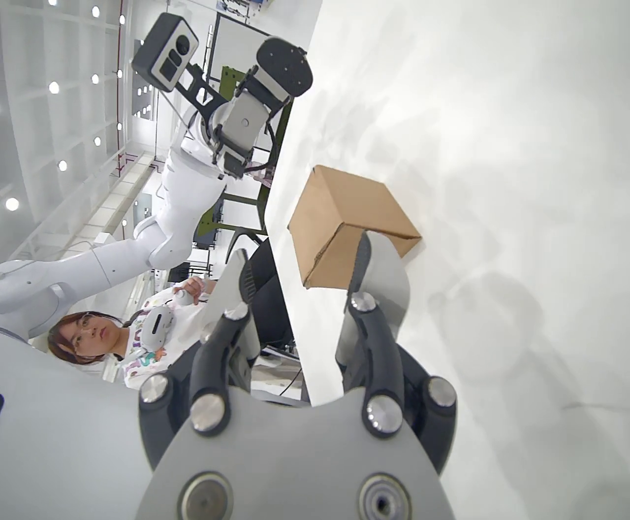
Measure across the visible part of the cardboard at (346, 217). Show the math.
Physical size ≈ 10.9 cm
Edges: (294, 247), (390, 193)
Size in the image = √((390 − 294)² + (247 − 193)²) = 110 px
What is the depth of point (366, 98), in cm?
28.8
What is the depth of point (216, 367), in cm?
6.3
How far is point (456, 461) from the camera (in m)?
0.145
